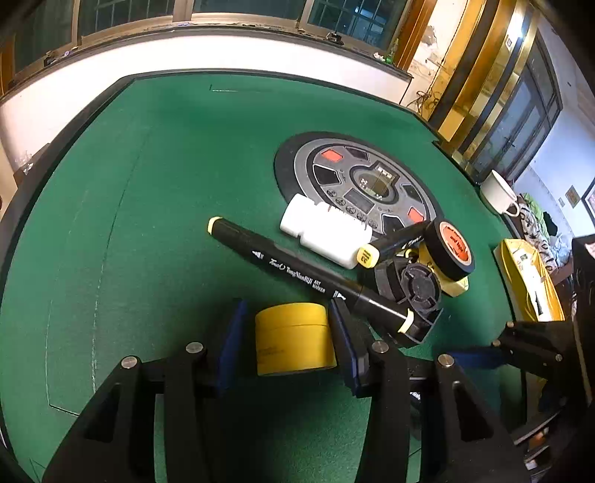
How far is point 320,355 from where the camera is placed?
91 mm

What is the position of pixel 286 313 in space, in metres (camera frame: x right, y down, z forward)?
(0.000, 0.031, 0.099)

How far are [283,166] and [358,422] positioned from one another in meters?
0.23

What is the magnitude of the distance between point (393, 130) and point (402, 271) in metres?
0.39

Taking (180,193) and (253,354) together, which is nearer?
(253,354)

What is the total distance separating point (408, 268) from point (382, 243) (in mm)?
31

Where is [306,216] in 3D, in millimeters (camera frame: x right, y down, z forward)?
(13, -19, 150)

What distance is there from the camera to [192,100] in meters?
0.29

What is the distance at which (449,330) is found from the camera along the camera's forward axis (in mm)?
157

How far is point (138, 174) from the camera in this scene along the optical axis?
0.18 metres

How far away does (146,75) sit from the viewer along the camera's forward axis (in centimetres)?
35.1

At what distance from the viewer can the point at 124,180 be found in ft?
0.56

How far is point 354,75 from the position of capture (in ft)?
3.36

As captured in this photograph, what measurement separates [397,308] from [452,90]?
1.75 m

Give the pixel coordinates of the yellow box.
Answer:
[527, 282]

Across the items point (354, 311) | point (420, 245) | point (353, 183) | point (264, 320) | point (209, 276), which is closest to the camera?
point (264, 320)

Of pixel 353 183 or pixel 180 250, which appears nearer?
pixel 180 250

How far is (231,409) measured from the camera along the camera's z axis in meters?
0.10
